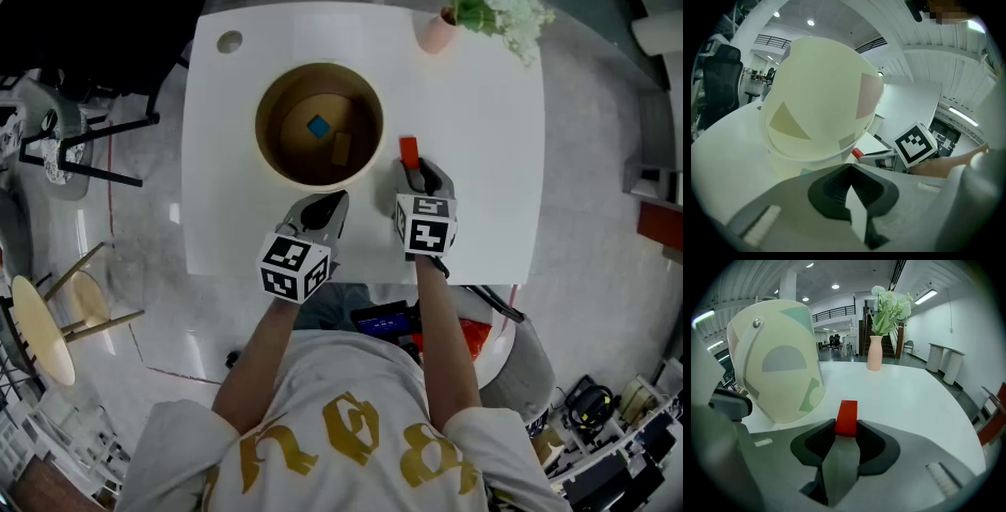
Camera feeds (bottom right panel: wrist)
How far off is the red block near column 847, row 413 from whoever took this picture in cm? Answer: 11.3 cm
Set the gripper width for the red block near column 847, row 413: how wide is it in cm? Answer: 3.0 cm
